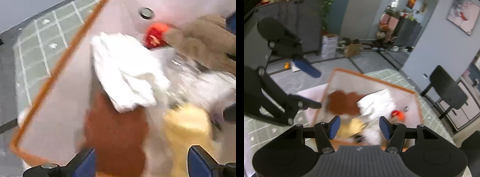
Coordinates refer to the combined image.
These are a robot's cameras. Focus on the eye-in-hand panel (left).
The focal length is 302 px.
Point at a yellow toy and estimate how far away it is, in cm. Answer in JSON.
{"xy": [187, 131], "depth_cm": 28.2}
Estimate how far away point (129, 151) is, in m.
0.30
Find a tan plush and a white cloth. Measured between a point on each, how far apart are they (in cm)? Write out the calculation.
Tan plush: at (212, 45), depth ≈ 32.4 cm
White cloth: at (129, 70), depth ≈ 34.4 cm
Gap in the image plane ≈ 9.5 cm
Depth gap = 34.4 - 32.4 = 2.0 cm
Straight-line distance = √(gap in the image plane² + depth gap²) = √(9.5² + 2.0²) = 9.7 cm
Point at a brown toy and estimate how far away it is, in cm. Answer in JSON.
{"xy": [114, 135], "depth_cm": 31.0}
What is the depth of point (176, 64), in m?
0.37
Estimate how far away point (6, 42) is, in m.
1.96
